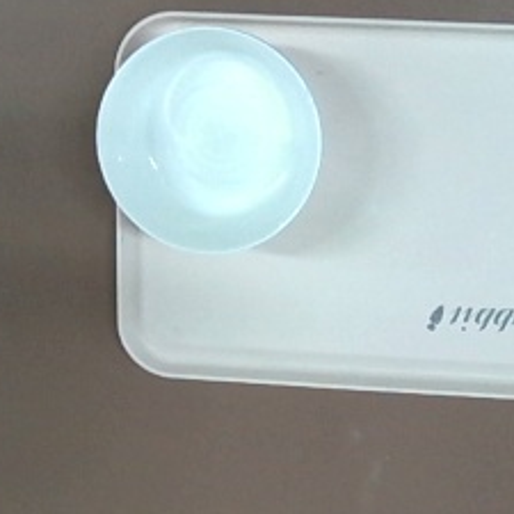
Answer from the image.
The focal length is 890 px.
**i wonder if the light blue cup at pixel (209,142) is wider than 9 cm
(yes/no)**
yes

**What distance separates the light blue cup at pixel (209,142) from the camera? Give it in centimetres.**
Looks like 50.5 cm.

